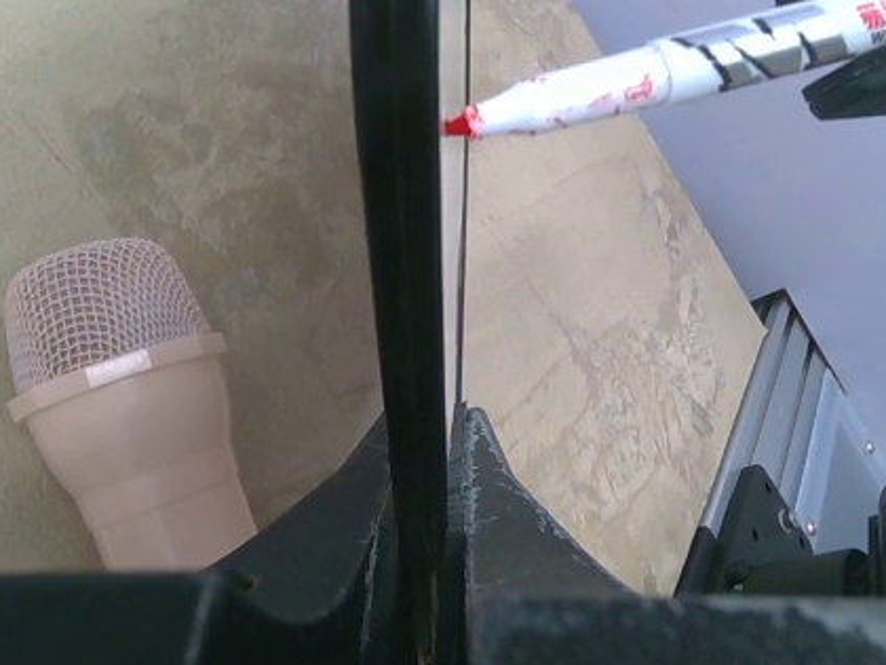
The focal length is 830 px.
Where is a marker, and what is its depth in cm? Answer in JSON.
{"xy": [834, 28], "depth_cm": 12.2}
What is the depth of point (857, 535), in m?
0.558
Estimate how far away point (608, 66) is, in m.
0.117
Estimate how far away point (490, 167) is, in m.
0.402
